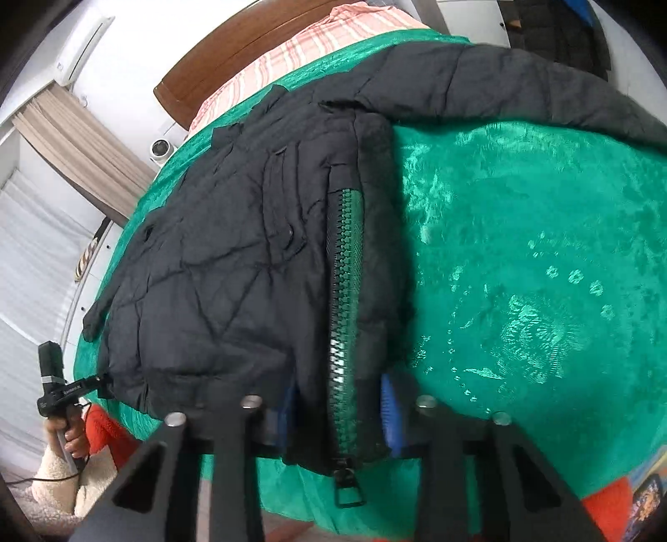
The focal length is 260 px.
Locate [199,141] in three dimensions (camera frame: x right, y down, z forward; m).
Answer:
(-0.492, -0.511, 0.717)

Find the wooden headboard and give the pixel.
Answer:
(234, 46)

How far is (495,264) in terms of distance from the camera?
0.13m

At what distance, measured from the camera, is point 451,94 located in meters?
0.18

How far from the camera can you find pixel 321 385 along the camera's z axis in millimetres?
108

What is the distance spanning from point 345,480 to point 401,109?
29.9 cm

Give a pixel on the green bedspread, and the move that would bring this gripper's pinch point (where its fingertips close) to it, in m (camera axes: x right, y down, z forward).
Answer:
[542, 271], offset (0.117, -0.044, -0.017)

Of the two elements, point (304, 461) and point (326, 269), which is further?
point (326, 269)

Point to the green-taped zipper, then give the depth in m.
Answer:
(344,317), 0.121 m

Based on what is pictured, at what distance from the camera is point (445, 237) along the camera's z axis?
6.10 inches

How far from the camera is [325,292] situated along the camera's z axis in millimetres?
134

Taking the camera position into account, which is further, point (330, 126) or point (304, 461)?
point (330, 126)

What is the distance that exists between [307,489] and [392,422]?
0.10 metres

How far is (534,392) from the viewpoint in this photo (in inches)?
3.55

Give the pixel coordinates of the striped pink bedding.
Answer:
[309,46]

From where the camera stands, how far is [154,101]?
1.28 m

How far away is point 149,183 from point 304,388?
266.5 cm

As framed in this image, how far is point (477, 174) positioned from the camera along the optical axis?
16.1cm

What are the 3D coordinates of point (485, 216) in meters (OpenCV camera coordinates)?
(0.098, -0.045, 0.145)

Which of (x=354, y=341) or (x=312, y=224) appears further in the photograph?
(x=312, y=224)

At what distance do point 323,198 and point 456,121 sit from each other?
163mm
